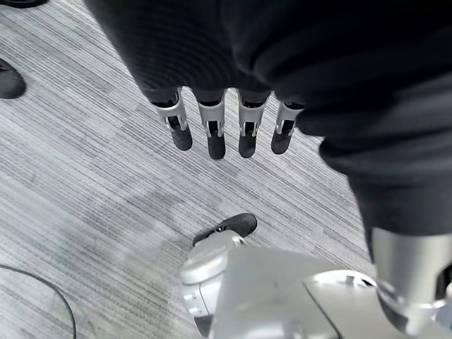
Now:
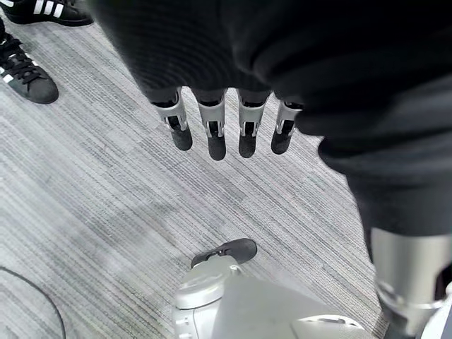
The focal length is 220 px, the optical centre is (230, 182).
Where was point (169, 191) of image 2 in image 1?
[160, 175]
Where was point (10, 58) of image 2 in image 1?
out of view
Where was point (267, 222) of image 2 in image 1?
[264, 194]
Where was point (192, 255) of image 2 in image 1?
[193, 235]
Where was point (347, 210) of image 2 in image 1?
hidden
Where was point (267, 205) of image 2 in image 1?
[262, 177]
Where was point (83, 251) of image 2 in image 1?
[83, 245]
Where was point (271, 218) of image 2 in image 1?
[268, 189]
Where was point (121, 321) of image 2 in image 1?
[133, 307]
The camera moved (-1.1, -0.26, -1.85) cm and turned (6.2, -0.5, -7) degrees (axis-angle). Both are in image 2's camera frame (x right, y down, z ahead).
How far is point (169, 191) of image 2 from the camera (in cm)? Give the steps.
Match in image 1: (160, 175)
Lens distortion: small
Corrected for the turn = (160, 175) rotated by (-6.2, 0.5, 7) degrees = (162, 190)
Shift in x = 162 - 169 = -7 px, too small to triangulate
Estimated depth ≈ 57.1 cm
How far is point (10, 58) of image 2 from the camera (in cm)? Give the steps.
Match in image 1: out of view, so can't triangulate
Estimated depth ≈ 53.1 cm
